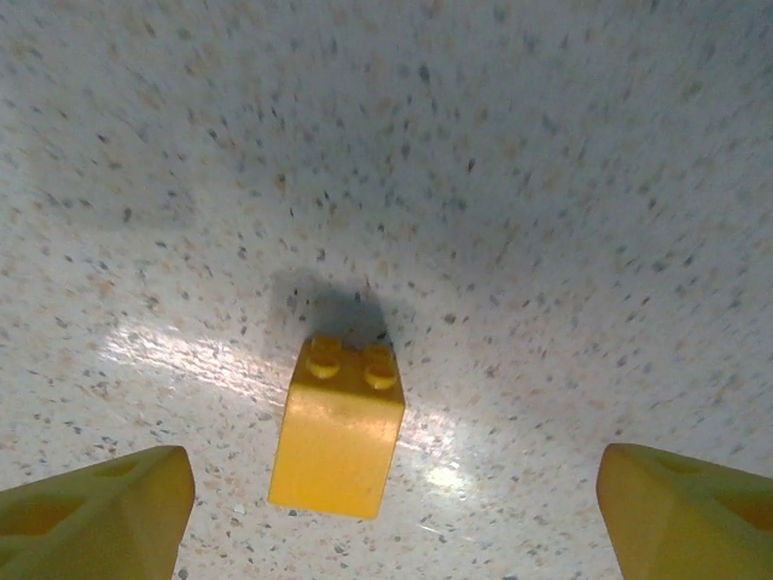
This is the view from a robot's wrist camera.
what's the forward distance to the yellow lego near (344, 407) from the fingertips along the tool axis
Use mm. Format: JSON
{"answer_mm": 31}
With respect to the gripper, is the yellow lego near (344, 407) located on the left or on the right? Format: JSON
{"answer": "left"}
